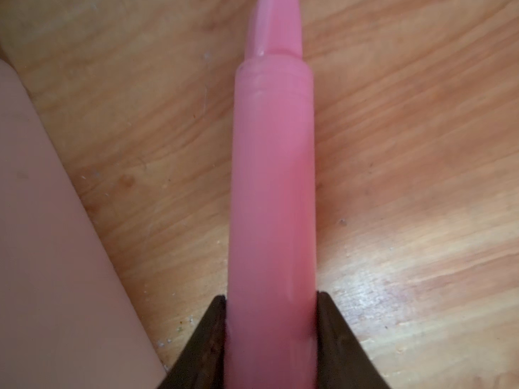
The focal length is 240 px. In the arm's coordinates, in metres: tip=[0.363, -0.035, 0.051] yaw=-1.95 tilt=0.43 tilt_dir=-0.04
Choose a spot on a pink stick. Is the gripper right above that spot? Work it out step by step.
Pink stick: at (269, 358)
Going straight down, the gripper lands at: (274, 307)
Error right in the image ≈ 0.002 m
Error up in the image ≈ -0.001 m
Image right, in the arm's axes = (cos(yaw), sin(yaw)) = (cos(-1.95), sin(-1.95)) = (-0.370, -0.929)
Image up, in the arm's axes = (-sin(yaw), cos(yaw)) = (0.929, -0.370)
Move = error right · image right + error up · image up = 0.002 · (-0.370, -0.929) + (-0.001) · (0.929, -0.370) = (-0.002, -0.001) m
Goal = tip + move = (0.363, -0.035) + (-0.002, -0.001) = (0.361, -0.036) m
Distance to move = √((-0.002)² + (-0.001)²) = 0.002 m
Lined up (within 0.02 m)? 0.002 < 0.02, so yes
